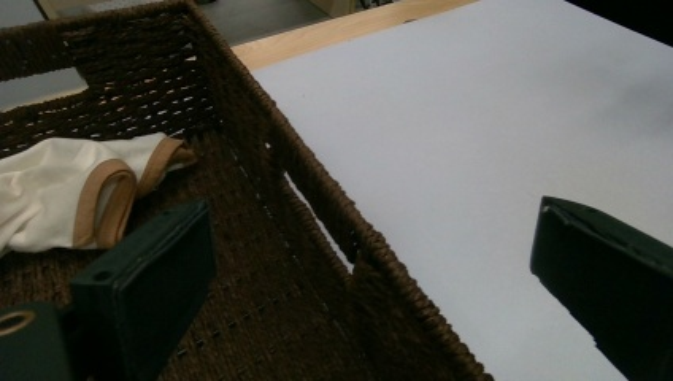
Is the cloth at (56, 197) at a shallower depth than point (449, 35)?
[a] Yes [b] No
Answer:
[a] Yes
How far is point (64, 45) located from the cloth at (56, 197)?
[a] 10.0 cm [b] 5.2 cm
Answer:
[a] 10.0 cm
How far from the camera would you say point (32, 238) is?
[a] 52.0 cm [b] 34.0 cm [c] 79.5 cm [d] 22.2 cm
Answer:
[d] 22.2 cm
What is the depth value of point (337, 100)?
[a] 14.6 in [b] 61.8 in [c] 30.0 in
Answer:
[a] 14.6 in
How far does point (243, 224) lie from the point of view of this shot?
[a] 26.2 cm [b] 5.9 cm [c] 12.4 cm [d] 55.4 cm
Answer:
[a] 26.2 cm
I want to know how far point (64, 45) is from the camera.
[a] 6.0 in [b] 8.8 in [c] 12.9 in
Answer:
[b] 8.8 in
